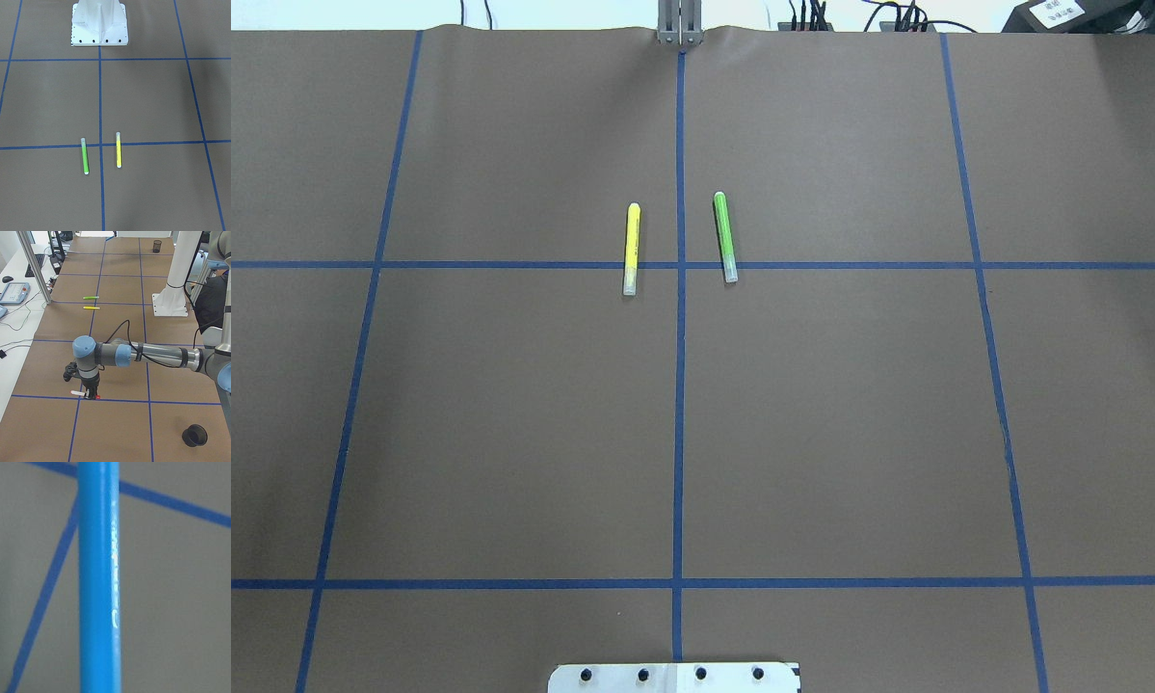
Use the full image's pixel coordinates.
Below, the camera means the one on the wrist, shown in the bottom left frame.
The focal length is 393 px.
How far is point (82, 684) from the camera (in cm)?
13.7
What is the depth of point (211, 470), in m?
0.329
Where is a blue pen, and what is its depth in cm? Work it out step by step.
Position in the image: (100, 589)
Edge pixels: (79, 594), (120, 594)
Apparent size = 120 − 79 = 41 px
Actual size ≈ 1.4 cm
Distance = focal length × actual size / apparent size = 393 × 1.4 / 41 = 13.4 cm
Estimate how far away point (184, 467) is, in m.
0.322
